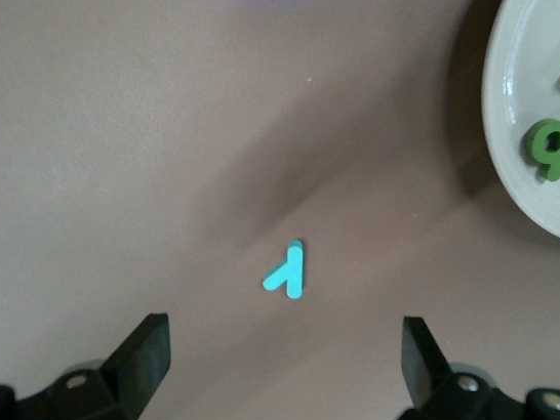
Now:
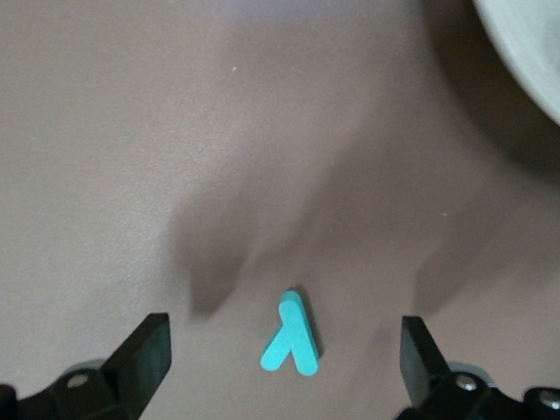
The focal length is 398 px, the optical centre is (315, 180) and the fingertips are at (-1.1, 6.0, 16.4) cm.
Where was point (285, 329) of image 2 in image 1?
[287, 265]
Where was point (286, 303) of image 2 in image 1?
[293, 248]
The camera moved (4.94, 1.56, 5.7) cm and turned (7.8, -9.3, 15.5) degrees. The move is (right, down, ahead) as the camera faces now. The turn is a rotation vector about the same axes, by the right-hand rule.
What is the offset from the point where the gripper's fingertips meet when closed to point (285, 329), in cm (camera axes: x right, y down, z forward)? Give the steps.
Same point in image 1: (287, 265)
Lens distortion: small
With the camera's turn undone = (287, 265) rotated by (-7.8, 9.3, -15.5) degrees = (384, 320)
Disparity in x = 384 − 285 = 99 px
Pixels from centre = 384 − 315 = 69 px
Depth = (focal length × move right − pixels from centre × move ahead) / disparity = (398 × 4.94 − 69 × 5.7) / 99 = (1966.12 − 393.3) / 99 = 1572.82 / 99 = 15.9 cm
Right of the camera = (x − centre x) × depth / focal length = (285 − 315) × 15.9 / 398 = -1.2 cm
Down from the camera = (y − centre y) × depth / focal length = (329 − 180) × 15.9 / 398 = 6.0 cm
Offset = (right, down, depth) − fingertips = (-1.2, 6.0, 15.9) − (-1.1, 6.0, 16.4) = (-0.1, 0.0, -0.5) cm
Would closing now pinch that exact spot? yes
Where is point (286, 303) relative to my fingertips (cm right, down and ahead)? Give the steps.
Same point in image 1: (293, 248)
Lens distortion: small
With the camera's turn undone = (293, 248) rotated by (-7.8, 9.3, -15.5) degrees = (385, 300)
Disparity in x = 385 − 286 = 99 px
Pixels from centre = 385 − 315 = 70 px
Depth = (focal length × move right − pixels from centre × move ahead) / disparity = (398 × 4.94 − 70 × 5.7) / 99 = (1966.12 − 399) / 99 = 1567.12 / 99 = 15.8 cm
Right of the camera = (x − centre x) × depth / focal length = (286 − 315) × 15.8 / 398 = -1.2 cm
Down from the camera = (y − centre y) × depth / focal length = (303 − 180) × 15.8 / 398 = 4.9 cm
Offset = (right, down, depth) − fingertips = (-1.2, 4.9, 15.8) − (-1.1, 6.0, 16.4) = (-0.1, -1.1, -0.6) cm
Would closing now pinch that exact spot? maybe
